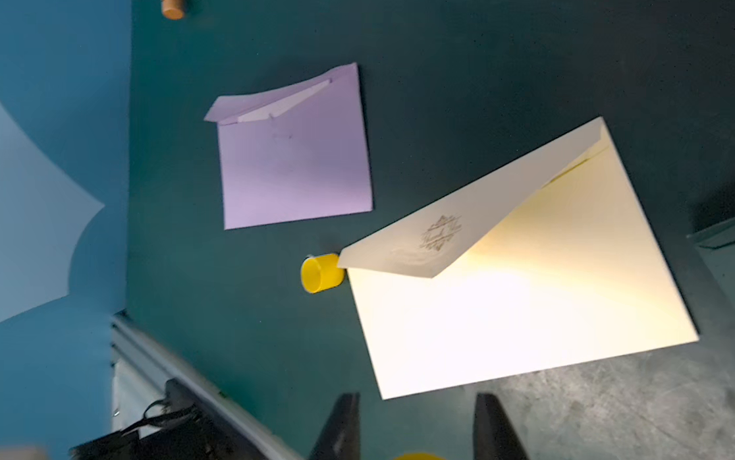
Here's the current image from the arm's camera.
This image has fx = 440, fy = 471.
Operator: What's the depth to the spot at column 330, row 348? No need to be exact.
Robot: Around 39 cm.
Operator: Compute the depth of the cream envelope at pixel column 523, row 294 in camera coordinates. No need to be exact.
Robot: About 26 cm.
Operator: Depth-wise, which is further back, the spot at column 514, row 99 or the spot at column 711, row 410?
Robot: I think the spot at column 514, row 99.
Operator: From the camera, how far is the spot at column 272, row 258? No need to be exact.
Robot: The camera is 44 cm from the spot at column 272, row 258.
Operator: Is the spot at column 350, row 92 more than 20 cm from where the picture was taken? Answer yes or no.
Robot: Yes
Operator: Depth order question: does the spot at column 508, row 327 come after the spot at column 111, row 117 going away from the camera? Answer yes or no.
Robot: No
Operator: How far would I have to move to get from the cream envelope at pixel column 523, row 294 to the spot at column 711, row 410 in a straight line? No need to be exact.
Robot: About 10 cm, straight-line.
Operator: What's the straight distance from the spot at column 350, row 92 over to the spot at column 330, row 348? No need to be exact.
Robot: Estimated: 20 cm.
